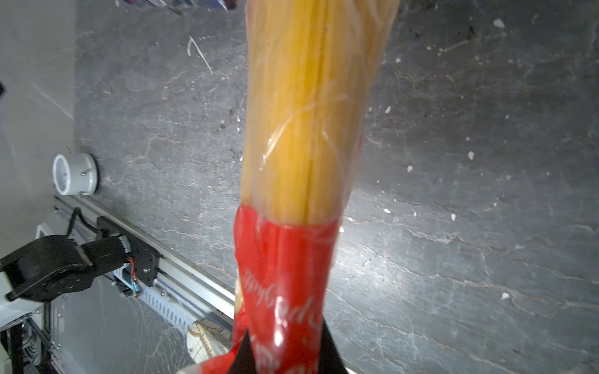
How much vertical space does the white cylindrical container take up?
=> approx. 0.047 metres
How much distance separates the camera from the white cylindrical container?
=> approx. 0.425 metres
